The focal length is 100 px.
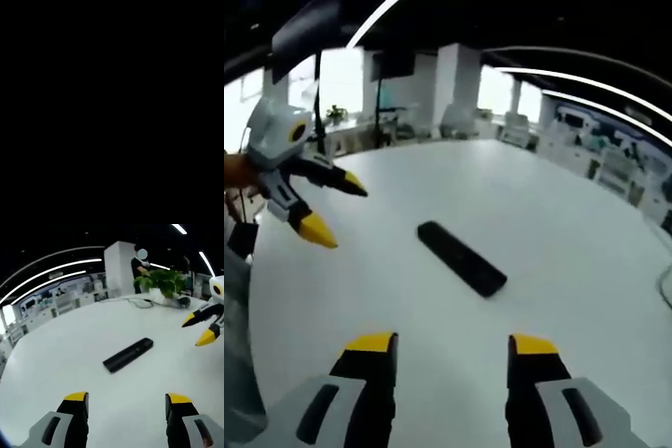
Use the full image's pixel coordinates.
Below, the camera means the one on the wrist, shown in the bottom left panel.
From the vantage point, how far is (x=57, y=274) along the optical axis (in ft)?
10.456

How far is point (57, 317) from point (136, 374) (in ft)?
2.862

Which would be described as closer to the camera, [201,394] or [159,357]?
[201,394]

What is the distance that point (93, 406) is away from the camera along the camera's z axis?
0.148m

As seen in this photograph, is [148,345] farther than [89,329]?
No

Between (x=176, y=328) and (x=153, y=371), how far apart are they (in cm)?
24.3

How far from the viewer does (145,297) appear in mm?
938

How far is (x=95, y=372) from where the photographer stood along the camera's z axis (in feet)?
0.723

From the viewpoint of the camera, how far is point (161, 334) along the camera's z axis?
310 mm

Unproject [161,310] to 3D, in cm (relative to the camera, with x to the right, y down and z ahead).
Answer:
(29.1, -15.8, 52.5)

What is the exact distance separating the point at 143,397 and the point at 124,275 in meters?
2.971

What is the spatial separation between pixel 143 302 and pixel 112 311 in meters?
0.284

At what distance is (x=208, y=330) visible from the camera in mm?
132

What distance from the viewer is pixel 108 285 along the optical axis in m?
3.085

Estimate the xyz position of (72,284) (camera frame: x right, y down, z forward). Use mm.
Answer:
(-1713, -2097, 3461)

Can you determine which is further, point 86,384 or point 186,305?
point 186,305

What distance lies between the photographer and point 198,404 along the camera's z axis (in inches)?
3.69
